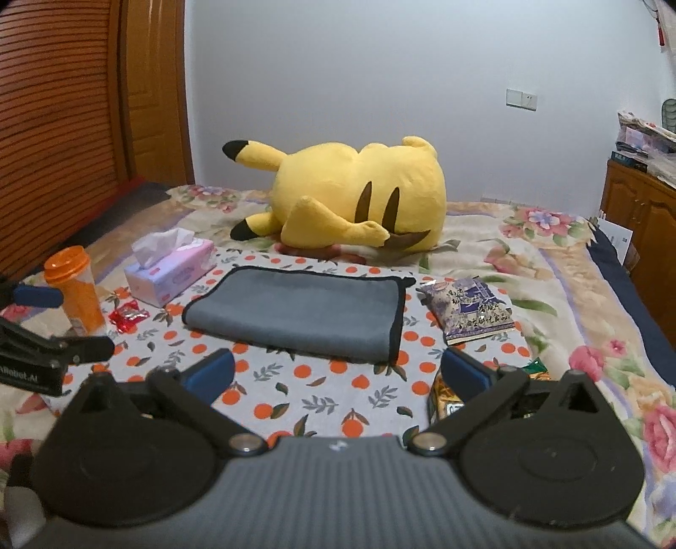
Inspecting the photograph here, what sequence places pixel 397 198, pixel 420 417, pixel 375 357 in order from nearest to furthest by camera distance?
1. pixel 420 417
2. pixel 375 357
3. pixel 397 198

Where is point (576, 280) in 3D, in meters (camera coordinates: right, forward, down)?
(0.533, 0.553, 0.008)

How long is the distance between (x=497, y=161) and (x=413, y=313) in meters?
1.391

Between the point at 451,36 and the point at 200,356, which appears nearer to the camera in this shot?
the point at 200,356

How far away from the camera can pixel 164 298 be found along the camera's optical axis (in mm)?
458

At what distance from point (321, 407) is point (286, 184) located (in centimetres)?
47.7

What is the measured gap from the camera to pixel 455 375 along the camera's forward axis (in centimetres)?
11.1

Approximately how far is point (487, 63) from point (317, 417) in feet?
5.596

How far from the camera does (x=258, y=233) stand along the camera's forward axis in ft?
2.462

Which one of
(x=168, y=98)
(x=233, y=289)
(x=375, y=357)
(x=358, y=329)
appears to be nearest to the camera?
(x=375, y=357)

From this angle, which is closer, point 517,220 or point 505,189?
point 517,220

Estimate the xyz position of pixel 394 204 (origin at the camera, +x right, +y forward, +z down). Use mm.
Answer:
(108, 592, -141)

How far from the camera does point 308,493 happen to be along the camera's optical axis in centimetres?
4.2

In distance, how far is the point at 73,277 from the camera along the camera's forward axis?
31.6cm

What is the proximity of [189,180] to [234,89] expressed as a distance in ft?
2.209

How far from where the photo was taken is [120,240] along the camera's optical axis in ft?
2.184

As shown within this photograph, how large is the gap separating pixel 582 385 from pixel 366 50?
1.744 m

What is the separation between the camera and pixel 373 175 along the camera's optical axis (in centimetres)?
61.1

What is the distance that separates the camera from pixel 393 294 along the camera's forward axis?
46.8 cm

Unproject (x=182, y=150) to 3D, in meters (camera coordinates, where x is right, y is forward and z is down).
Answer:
(-1.018, 1.736, -0.823)

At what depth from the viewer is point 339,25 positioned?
126.9 centimetres

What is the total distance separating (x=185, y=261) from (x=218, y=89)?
165.9 centimetres

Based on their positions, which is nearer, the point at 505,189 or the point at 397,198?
the point at 397,198
